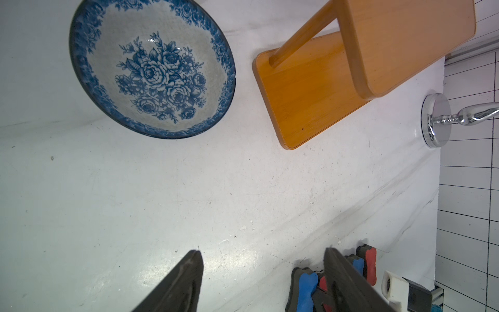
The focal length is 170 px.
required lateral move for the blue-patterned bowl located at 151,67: left
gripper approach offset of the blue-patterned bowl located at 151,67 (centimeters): 13.5
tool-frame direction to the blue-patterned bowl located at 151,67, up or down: up
